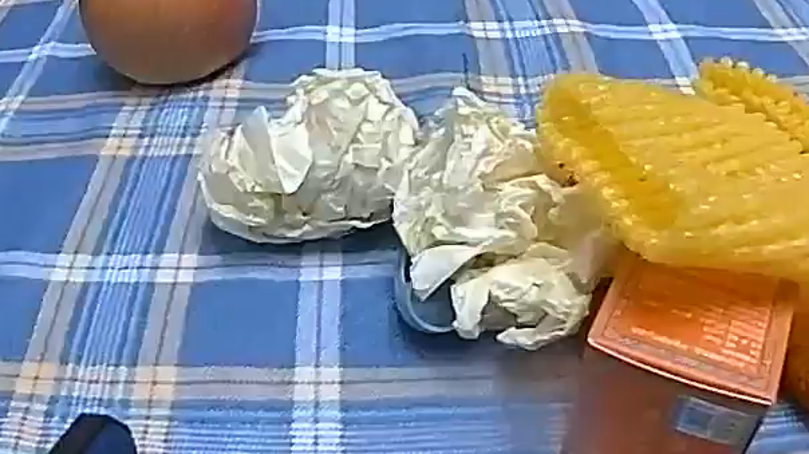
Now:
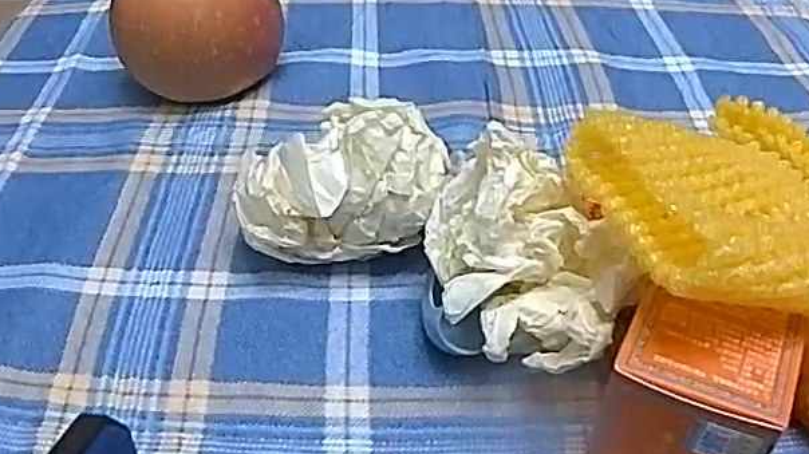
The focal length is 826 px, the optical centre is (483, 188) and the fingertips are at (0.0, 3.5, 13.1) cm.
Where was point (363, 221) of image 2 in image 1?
[330, 196]
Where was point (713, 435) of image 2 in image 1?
[697, 412]
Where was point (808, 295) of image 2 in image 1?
[795, 258]
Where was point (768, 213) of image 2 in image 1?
[752, 173]
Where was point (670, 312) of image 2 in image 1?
[650, 282]
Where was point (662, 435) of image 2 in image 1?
[645, 413]
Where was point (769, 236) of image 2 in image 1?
[752, 195]
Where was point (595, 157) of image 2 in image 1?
[567, 120]
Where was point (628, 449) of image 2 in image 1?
[610, 427]
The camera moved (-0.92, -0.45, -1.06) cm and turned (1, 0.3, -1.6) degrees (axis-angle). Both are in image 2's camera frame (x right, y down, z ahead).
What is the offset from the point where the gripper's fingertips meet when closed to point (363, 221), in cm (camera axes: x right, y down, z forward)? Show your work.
Match in image 1: (330, 196)
Lens distortion: small
With the camera's turn undone = (330, 196) rotated by (-1, -0.3, 1.6) degrees = (325, 206)
Shift in x = 325 - 363 = -38 px
Pixels from centre = 325 - 483 = -158 px
Depth = (focal length * move right - pixels from centre * move ahead) / shift = (826 * (-0.92) - (-158) * (-1.06)) / (-38) = (-759.92 - 167.48) / (-38) = -927.4 / (-38) = 24.4 cm
Right of the camera = (x - centre x) * depth / focal length = (363 - 483) * 24.4 / 826 = -3.5 cm
Down from the camera = (y - centre y) * depth / focal length = (221 - 188) * 24.4 / 826 = 1.0 cm
From the fingertips = (right, down, depth) - fingertips = (-3.5, 1.0, 24.4) - (0.0, 3.5, 13.1) = (-3.5, -2.5, 11.3) cm
Is that point where the fingertips would close? no
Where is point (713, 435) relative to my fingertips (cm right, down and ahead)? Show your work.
Match in image 1: (697, 412)
Lens distortion: too large to triangulate
Depth by eye ~ 18.2 cm
Right of the camera ~ 5.4 cm
Down from the camera ~ 5.8 cm
From the fingertips = (right, down, depth) - fingertips = (5.4, 5.8, 18.2) - (0.0, 3.5, 13.1) = (5.4, 2.3, 5.1) cm
Is that point where the fingertips would close? no
